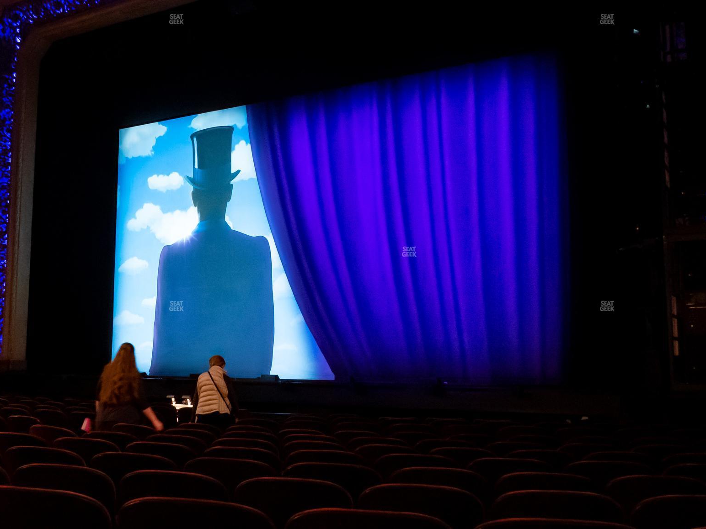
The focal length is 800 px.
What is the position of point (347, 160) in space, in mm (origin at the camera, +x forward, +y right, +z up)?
(12741, -88, 1657)

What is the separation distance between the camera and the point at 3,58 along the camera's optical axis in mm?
15325

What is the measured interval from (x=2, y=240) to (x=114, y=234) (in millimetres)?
2339

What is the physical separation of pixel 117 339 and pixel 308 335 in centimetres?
409

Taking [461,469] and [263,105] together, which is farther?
[263,105]

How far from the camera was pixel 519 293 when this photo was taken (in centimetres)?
1133

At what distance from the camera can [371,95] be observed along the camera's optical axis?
12686mm

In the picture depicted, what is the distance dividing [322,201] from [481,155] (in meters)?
2.64

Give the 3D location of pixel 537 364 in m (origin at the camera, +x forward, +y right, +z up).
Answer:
(11.05, 2.48, -1.35)

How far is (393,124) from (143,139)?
509 cm

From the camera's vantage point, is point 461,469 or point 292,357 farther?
point 292,357

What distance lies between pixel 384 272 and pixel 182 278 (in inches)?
150

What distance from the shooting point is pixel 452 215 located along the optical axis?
1191cm

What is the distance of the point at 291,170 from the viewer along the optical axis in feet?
43.0

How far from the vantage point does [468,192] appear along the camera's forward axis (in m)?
11.8

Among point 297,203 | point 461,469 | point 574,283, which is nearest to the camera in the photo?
point 461,469

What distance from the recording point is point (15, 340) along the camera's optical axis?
14.8 metres

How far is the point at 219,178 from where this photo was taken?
13.7 meters

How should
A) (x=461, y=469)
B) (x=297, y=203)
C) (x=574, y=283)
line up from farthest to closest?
(x=297, y=203) → (x=574, y=283) → (x=461, y=469)

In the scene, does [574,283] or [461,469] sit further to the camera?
[574,283]

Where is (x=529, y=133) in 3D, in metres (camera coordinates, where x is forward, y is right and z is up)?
(11.50, 2.47, 1.85)

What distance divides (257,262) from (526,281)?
443 cm

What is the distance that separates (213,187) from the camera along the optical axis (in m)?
13.7
